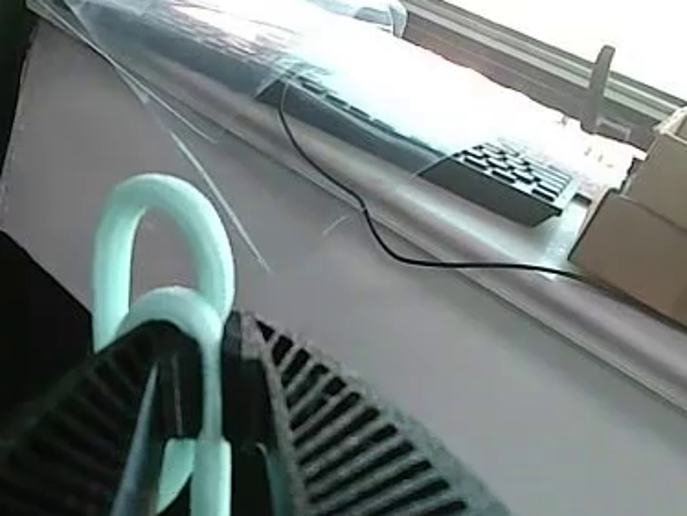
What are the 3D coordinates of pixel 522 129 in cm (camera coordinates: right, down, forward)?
(15.3, -11.1, 72.8)

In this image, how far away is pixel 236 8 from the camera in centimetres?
69.6

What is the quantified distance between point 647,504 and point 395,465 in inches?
18.46

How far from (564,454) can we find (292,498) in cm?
47.7

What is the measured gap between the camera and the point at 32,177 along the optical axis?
2.528 feet

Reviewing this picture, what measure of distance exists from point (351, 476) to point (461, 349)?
0.472m

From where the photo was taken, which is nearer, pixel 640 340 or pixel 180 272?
pixel 640 340

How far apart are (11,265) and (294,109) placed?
40.1cm

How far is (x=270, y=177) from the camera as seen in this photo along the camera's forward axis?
613mm

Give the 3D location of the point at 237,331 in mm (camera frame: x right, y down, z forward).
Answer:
(-17, 12, 132)

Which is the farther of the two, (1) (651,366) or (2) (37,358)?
(2) (37,358)

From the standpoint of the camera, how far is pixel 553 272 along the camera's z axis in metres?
0.516

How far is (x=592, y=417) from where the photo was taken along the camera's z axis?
1.723 ft

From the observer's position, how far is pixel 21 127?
764 mm

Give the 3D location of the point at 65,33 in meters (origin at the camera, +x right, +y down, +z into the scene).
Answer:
(-0.242, -0.195, 0.695)

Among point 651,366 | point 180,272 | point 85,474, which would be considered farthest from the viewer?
point 180,272

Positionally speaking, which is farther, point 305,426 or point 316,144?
point 316,144

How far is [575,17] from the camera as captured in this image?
808mm

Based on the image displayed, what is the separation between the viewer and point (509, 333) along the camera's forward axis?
1.771 feet

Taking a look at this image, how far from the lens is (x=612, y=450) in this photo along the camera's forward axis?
1.720 feet

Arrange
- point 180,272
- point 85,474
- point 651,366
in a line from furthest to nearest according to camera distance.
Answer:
1. point 180,272
2. point 651,366
3. point 85,474

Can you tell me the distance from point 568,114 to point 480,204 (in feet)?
1.040

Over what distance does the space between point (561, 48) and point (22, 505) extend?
2.660ft
